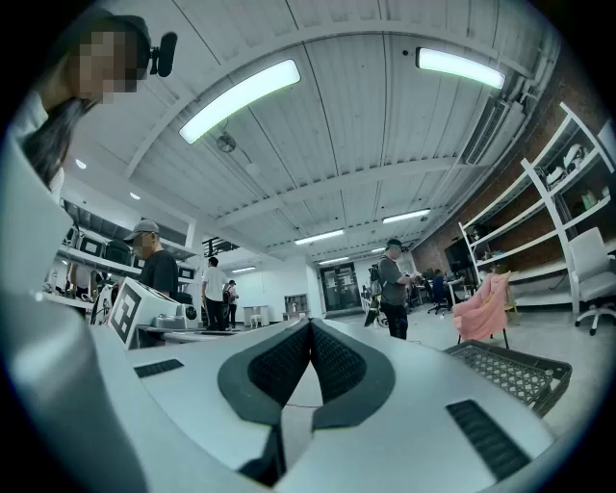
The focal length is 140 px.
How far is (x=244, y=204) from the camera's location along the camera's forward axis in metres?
2.68

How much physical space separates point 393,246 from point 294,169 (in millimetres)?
1846

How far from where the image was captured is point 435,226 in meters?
4.18

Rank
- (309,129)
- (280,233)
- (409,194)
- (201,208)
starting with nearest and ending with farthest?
(309,129), (201,208), (409,194), (280,233)

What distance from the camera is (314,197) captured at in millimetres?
2813

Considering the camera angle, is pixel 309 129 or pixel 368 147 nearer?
pixel 309 129

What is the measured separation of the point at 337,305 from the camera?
5.03m

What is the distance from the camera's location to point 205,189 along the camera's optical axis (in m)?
2.10

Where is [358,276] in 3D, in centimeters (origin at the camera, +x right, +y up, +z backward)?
(177.6, -112.4, -517.0)

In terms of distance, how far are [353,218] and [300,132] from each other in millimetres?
2602

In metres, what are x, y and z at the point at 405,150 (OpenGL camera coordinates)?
(1.524, 1.538, -1.831)

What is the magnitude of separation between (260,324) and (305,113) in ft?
18.66

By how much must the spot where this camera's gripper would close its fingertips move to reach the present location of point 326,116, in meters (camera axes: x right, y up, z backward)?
(0.199, 1.594, -1.275)

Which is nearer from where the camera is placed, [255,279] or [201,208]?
[201,208]

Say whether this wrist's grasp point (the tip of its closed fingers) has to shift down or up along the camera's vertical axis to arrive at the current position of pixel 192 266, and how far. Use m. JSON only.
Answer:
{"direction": "down", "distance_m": 0.246}

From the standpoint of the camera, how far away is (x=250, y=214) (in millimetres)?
2668

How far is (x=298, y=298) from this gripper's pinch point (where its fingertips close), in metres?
4.78

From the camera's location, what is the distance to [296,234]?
13.726 ft

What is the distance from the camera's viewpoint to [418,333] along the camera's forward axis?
2.31 metres

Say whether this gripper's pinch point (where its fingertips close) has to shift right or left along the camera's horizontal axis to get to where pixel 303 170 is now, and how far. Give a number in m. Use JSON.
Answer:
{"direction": "left", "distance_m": 0.103}

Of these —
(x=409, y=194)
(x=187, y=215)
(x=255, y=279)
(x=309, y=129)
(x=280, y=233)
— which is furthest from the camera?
(x=255, y=279)

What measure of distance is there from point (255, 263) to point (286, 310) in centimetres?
202.1

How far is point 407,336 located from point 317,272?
3618mm

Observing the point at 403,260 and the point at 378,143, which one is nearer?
the point at 378,143

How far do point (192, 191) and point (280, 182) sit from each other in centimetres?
159.1

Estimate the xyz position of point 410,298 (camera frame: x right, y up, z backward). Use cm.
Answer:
(395.0, -207.7, -490.1)

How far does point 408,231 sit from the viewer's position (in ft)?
16.02
